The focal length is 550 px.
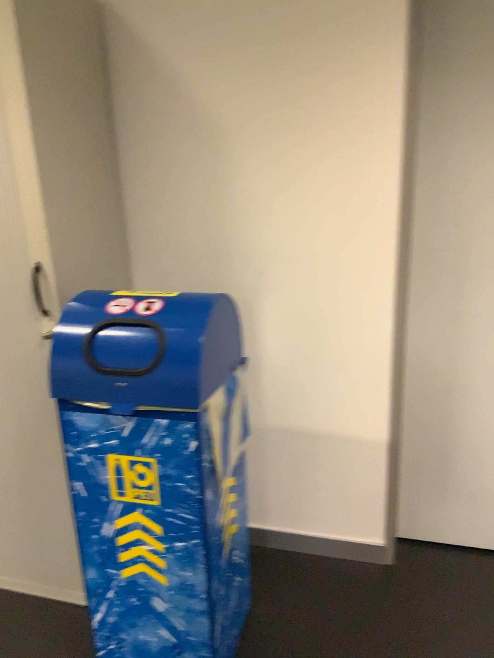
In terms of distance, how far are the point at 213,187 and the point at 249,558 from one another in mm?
1316

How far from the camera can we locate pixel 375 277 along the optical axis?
169 centimetres

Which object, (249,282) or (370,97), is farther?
(249,282)

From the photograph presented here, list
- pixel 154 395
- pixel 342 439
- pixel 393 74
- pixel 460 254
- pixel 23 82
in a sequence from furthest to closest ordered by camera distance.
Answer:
pixel 342 439, pixel 460 254, pixel 393 74, pixel 23 82, pixel 154 395

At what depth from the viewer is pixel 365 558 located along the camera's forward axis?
197cm

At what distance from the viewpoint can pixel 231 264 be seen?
1.79 meters

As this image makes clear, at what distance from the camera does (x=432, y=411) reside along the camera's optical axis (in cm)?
190

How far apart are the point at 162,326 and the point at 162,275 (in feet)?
2.11

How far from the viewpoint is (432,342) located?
1.83m

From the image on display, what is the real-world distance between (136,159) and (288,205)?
524mm

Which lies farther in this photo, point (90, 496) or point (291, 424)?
point (291, 424)

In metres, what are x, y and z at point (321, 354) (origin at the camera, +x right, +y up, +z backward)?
(0.25, -0.11, -1.81)

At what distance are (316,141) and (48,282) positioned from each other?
34.1 inches

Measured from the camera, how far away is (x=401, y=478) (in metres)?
2.01

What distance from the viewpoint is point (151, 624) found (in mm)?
1469

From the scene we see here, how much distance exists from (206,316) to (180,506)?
1.53ft

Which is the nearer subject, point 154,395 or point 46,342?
point 154,395

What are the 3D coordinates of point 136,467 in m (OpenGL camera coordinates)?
(-0.27, -0.36, -1.33)

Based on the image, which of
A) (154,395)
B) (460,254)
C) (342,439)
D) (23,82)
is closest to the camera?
(154,395)

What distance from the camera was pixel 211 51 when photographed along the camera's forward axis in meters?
1.61

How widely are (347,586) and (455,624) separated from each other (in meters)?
0.35

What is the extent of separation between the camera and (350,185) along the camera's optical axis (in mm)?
1625

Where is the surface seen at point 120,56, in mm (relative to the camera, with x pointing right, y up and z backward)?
(-388, 825, -1697)
